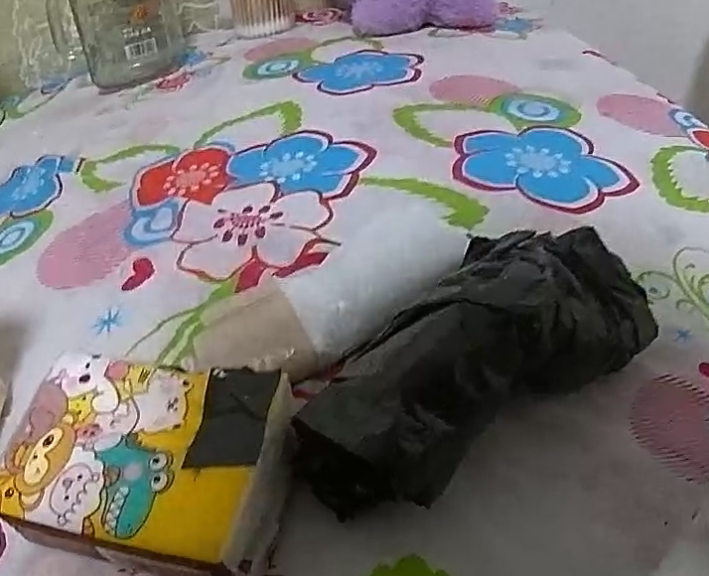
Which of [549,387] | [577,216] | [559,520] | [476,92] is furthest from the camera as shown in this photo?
[476,92]

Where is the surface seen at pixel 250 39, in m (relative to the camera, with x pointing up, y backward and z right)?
(0.230, -0.521, -0.096)

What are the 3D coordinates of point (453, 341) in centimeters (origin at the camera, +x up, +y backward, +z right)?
(-1.2, -13.5, 2.2)

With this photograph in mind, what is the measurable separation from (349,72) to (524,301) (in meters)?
0.297

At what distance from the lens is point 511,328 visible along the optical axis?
0.137 metres

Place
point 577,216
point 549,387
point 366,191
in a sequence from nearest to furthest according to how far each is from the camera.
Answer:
1. point 549,387
2. point 577,216
3. point 366,191

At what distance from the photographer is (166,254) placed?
0.795ft

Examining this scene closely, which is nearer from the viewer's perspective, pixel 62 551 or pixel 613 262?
pixel 62 551

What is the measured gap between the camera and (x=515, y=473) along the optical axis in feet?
0.468

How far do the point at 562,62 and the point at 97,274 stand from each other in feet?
1.070

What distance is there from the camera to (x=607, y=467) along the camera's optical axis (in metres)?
0.140

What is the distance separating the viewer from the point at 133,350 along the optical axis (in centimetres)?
20.0

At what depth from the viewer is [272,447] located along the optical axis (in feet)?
0.441

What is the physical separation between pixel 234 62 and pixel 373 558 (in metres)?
0.420

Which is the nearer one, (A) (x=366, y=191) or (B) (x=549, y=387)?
(B) (x=549, y=387)

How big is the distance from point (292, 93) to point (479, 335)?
0.930 feet

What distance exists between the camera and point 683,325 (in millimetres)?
178

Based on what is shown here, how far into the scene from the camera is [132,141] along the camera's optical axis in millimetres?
356

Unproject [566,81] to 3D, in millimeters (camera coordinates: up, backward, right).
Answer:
(137, -358, 128)

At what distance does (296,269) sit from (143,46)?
1.071ft

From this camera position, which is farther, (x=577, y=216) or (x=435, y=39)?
(x=435, y=39)

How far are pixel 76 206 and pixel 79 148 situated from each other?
0.093 meters

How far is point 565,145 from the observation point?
283 mm
